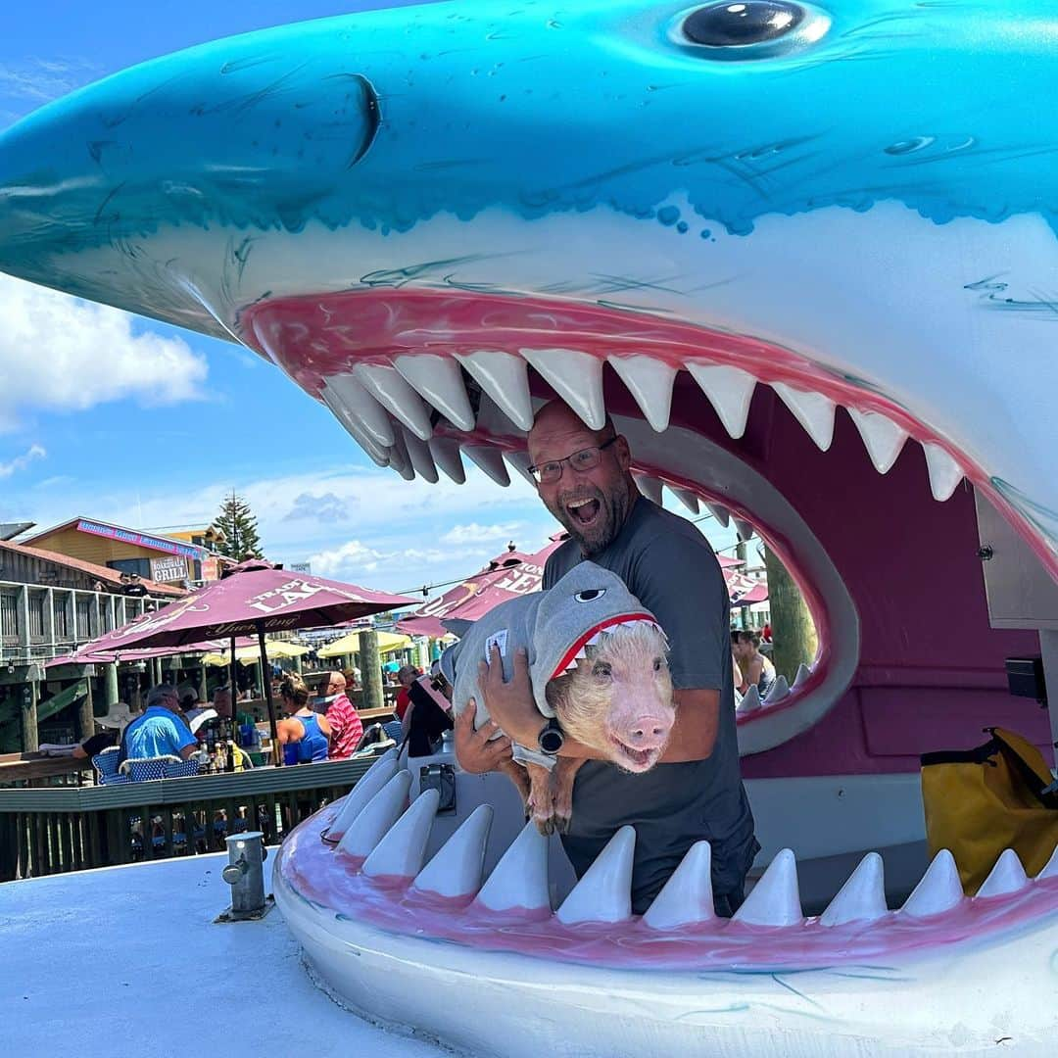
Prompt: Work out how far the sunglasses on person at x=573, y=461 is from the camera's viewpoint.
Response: approximately 299 centimeters

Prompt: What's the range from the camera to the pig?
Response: approximately 244 centimeters

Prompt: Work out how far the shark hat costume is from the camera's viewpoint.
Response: approximately 249 centimeters

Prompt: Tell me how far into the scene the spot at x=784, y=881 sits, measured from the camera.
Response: approximately 235 centimeters

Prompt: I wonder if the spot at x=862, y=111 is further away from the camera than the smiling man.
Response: no

